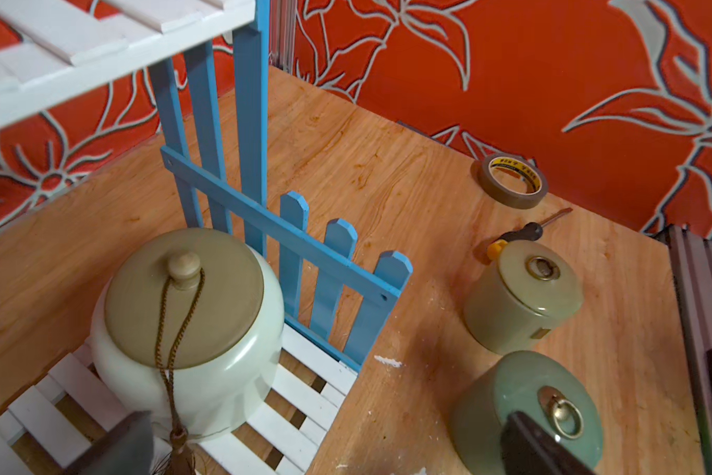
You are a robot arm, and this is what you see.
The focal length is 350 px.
Operator: Estimate the straight-line distance from the gripper tips to the blue picket @ [292, 201]. In cm, please.
Robot: 16
Operator: Is the large cream canister @ [524, 296] inside 14 cm of the manipulator's finger tips? Write 1 for yes and 0 for no.
Robot: 0
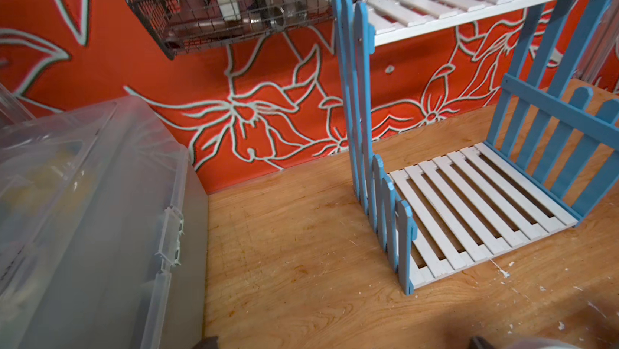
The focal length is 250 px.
Operator: Estimate the straight-line distance from the gripper tips to the blue picket @ [613, 107]. In cm, please.
Robot: 42
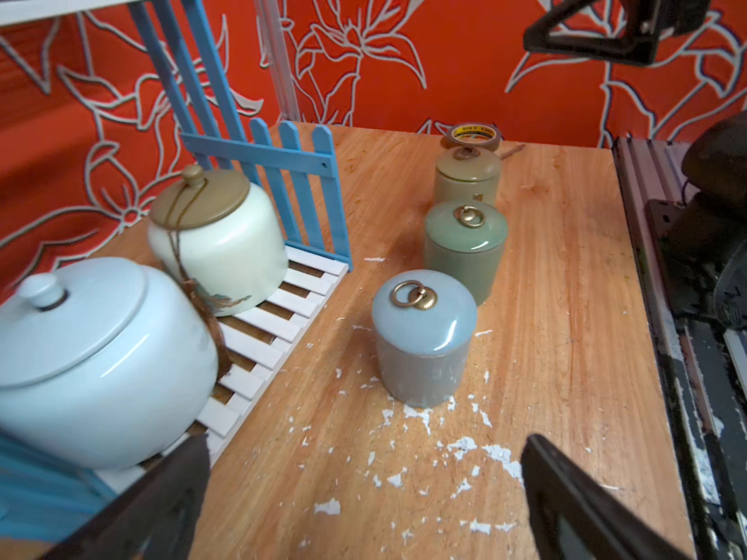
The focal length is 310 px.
Operator: Estimate the straight-line distance from the gripper tips to the blue-grey canister @ [423, 308]. In cm, please.
Robot: 14
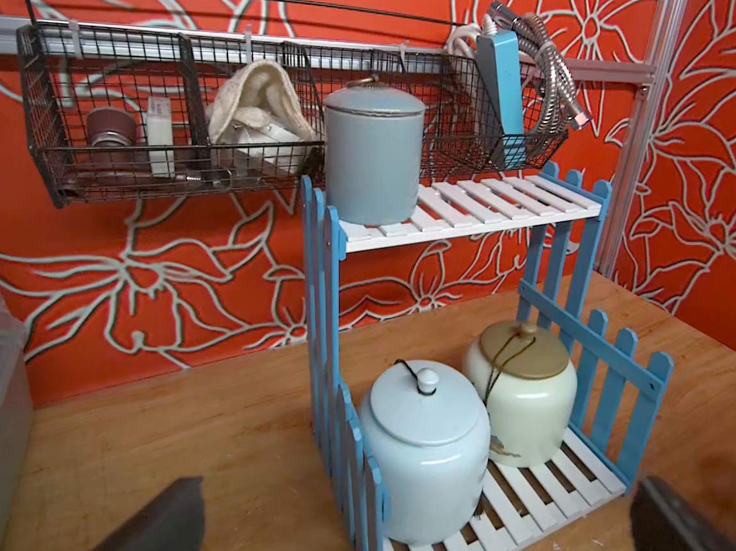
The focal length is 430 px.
Operator: Estimate the straight-line distance from the gripper tips to the blue-grey canister @ [373, 117]. In cm, please.
Robot: 25
